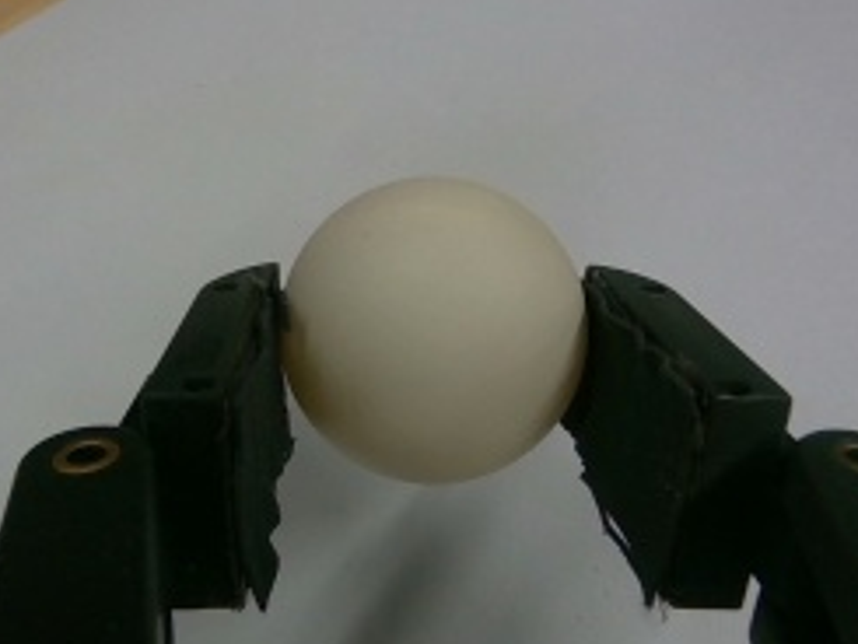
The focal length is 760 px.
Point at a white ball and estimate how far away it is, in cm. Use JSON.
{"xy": [436, 337], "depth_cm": 7.2}
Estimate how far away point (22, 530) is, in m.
0.061
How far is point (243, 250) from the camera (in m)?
0.178
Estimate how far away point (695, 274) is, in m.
0.171
